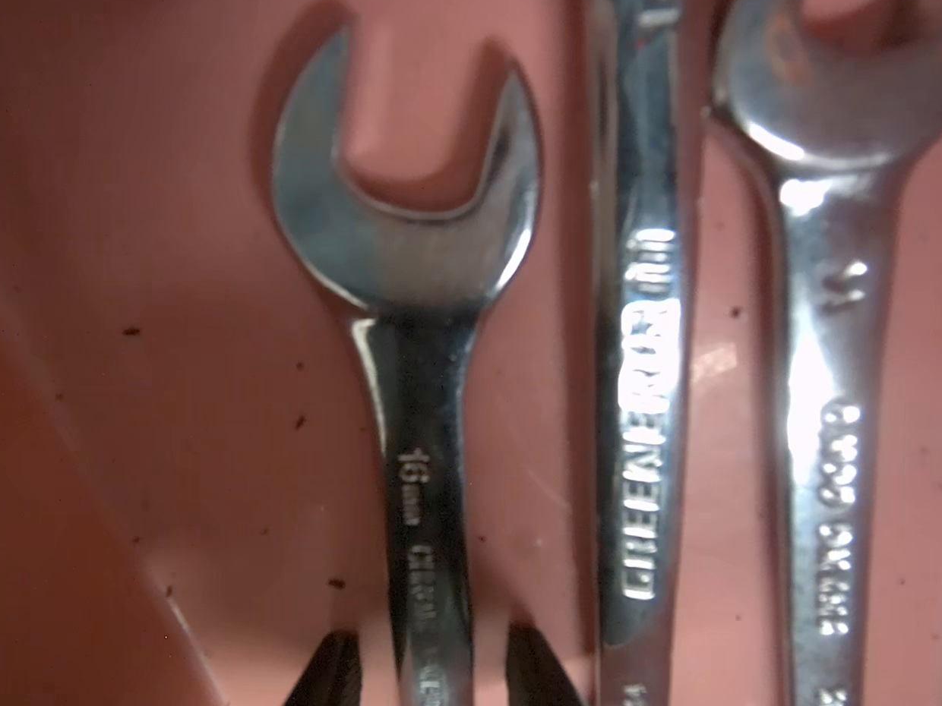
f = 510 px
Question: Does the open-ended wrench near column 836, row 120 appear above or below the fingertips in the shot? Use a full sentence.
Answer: In the shot, the open-ended wrench near column 836, row 120 is above the fingertips.

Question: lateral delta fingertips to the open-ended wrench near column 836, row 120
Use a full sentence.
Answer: With respect to the gripper tips, the lateral displacement of the open-ended wrench near column 836, row 120 is 4.3 cm right.

